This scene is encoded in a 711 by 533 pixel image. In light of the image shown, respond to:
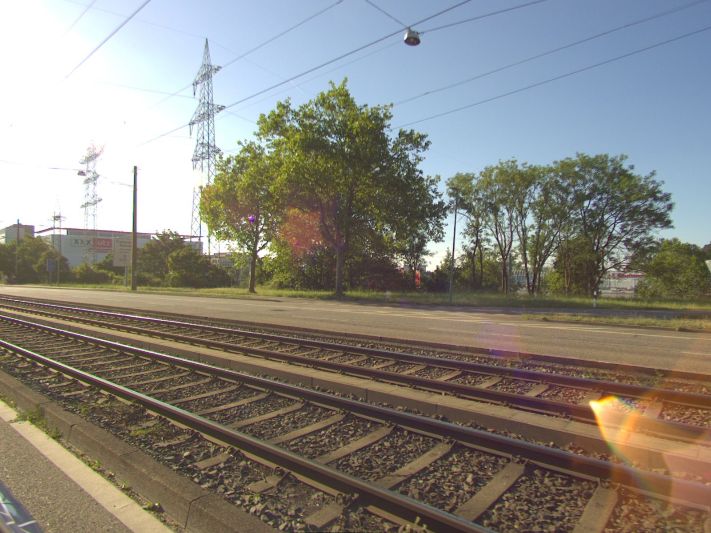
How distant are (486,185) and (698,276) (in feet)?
137

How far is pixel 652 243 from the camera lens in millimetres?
41254

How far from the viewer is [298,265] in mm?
52114

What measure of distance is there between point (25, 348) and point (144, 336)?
7.97 ft

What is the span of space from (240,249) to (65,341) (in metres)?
24.4

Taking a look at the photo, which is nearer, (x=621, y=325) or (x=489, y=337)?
(x=489, y=337)

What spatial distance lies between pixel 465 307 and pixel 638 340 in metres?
13.3

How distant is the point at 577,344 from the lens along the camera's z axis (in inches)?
395

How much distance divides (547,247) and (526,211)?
6.11 m

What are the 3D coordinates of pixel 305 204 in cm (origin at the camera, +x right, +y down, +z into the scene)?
(-374, -450, 3276)

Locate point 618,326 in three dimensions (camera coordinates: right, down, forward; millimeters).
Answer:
(8755, 1956, 15068)

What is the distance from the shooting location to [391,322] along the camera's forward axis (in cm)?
1492

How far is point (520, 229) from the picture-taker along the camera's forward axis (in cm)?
5366

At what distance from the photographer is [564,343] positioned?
1028 centimetres

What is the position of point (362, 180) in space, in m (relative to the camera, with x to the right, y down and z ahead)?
(0.43, -5.32, 28.33)

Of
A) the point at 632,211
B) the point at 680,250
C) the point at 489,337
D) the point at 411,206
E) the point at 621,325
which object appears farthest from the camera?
the point at 680,250

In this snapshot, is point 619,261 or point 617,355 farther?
point 619,261

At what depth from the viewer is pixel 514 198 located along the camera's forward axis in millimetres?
47545

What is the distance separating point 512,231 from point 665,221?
44.7 feet

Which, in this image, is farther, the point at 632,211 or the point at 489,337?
the point at 632,211

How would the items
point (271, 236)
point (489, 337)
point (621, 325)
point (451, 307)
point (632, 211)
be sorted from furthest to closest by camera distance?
1. point (632, 211)
2. point (271, 236)
3. point (451, 307)
4. point (621, 325)
5. point (489, 337)

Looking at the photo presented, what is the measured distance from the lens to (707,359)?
27.3 feet

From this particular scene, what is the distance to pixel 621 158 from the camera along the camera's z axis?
45421 millimetres
